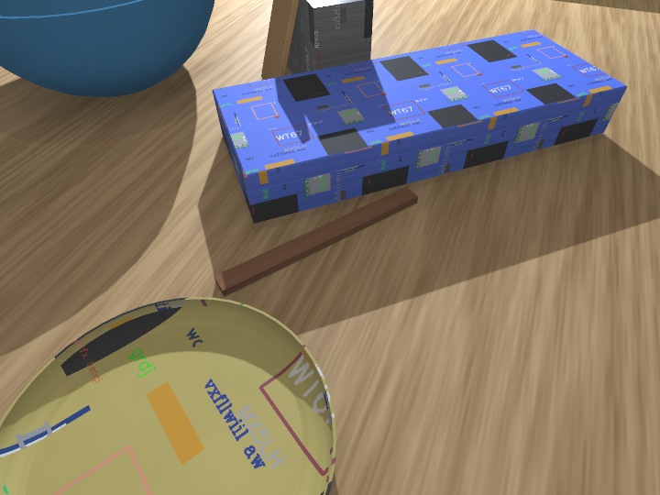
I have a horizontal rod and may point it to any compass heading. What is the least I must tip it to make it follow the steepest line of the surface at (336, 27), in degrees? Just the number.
90
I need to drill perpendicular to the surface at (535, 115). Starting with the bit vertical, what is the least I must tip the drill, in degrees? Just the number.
90
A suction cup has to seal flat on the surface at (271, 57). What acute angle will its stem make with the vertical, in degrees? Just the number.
73
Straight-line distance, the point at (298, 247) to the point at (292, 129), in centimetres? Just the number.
7
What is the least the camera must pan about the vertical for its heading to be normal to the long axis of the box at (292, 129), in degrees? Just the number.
20
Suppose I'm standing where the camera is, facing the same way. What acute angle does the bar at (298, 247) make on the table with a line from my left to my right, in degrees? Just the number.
33
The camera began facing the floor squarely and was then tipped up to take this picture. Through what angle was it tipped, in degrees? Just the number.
42
